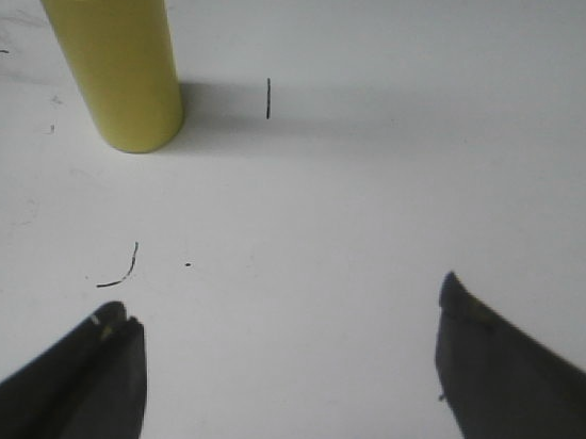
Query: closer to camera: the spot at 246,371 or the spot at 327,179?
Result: the spot at 246,371
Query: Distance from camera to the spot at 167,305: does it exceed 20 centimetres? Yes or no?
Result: yes
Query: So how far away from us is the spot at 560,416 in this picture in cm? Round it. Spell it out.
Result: seven centimetres
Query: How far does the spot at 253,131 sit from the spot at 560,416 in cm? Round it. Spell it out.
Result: thirty-three centimetres
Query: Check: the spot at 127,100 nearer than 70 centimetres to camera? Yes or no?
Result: yes
